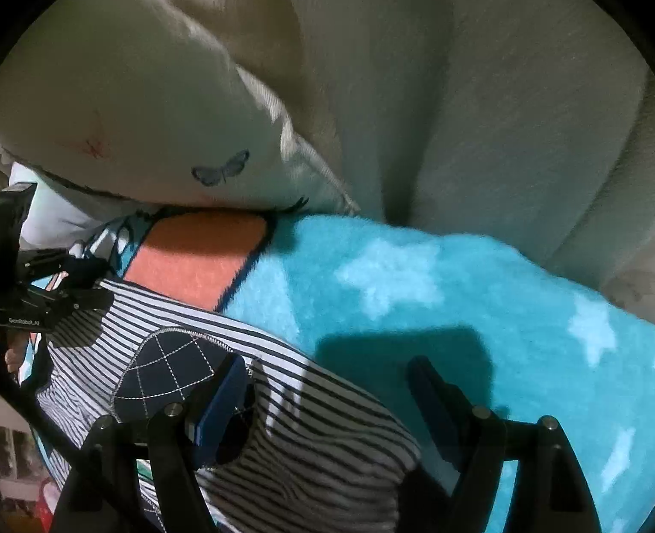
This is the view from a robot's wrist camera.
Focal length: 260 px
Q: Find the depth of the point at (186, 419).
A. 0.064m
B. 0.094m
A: A. 0.064m
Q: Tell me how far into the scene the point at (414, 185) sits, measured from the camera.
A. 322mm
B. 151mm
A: B. 151mm
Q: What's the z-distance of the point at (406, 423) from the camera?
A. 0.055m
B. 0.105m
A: B. 0.105m
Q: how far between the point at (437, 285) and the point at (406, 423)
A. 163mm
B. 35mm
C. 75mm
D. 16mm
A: C. 75mm
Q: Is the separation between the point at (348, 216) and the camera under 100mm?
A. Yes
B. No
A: B. No
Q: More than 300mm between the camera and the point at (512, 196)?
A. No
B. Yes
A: A. No
